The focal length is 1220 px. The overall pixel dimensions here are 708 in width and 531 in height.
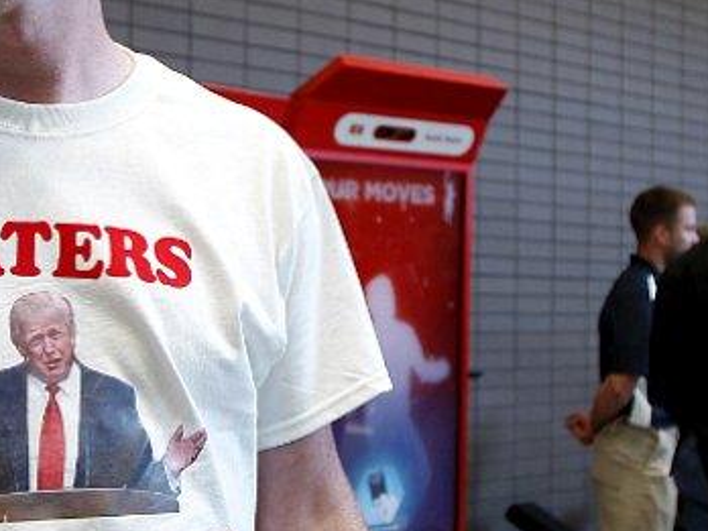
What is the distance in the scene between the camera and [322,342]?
40.0 inches

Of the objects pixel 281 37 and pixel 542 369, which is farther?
pixel 542 369

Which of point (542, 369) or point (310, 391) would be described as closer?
point (310, 391)

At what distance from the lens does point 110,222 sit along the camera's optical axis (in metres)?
0.87

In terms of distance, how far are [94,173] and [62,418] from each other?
18 cm

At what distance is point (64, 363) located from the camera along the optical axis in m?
0.83

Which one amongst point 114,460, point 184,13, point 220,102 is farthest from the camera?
point 184,13

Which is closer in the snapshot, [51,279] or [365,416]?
[51,279]

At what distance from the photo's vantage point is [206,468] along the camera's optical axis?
34.9 inches

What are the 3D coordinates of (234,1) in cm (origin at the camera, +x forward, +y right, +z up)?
(457, -45, 100)

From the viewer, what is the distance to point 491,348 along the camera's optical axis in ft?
18.0

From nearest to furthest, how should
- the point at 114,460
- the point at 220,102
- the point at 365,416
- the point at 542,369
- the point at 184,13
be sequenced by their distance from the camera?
the point at 114,460, the point at 220,102, the point at 365,416, the point at 184,13, the point at 542,369

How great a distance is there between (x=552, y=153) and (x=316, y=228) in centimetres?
487

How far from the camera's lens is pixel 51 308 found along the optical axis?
0.83 meters

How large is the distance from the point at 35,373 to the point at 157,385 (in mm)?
91

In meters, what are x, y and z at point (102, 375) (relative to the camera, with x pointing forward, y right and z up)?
(0.84, -0.17, -0.07)

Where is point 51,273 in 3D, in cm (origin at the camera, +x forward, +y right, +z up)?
(84, -21, -1)

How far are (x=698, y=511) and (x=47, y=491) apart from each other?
2.42 metres

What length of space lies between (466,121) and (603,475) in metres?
1.17

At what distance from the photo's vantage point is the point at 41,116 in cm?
88

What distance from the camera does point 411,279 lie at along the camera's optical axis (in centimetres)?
347

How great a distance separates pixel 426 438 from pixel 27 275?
2.84 m

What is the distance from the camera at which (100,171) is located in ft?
2.90
